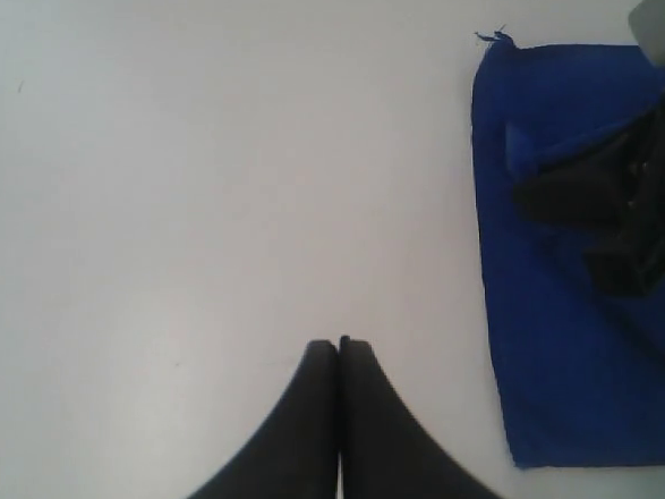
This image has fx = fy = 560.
| the point at (423, 286) distance from lens | 374 millimetres |
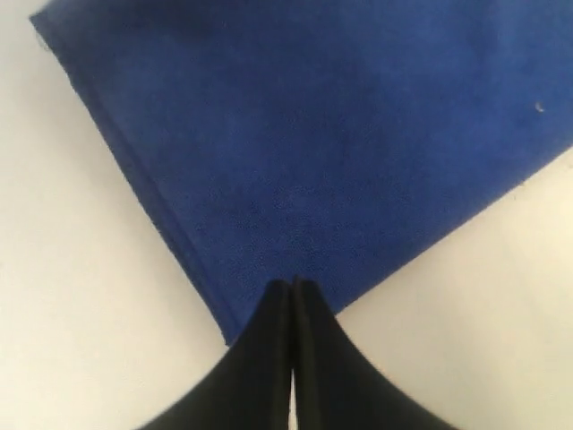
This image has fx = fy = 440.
| the towel at (313, 134) distance from lens | 222 millimetres |
